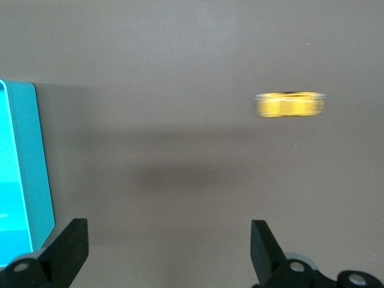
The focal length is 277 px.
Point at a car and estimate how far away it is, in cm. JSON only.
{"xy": [290, 103], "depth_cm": 53.5}
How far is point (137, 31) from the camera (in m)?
0.51
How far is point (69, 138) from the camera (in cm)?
54.0
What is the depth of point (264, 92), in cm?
53.0
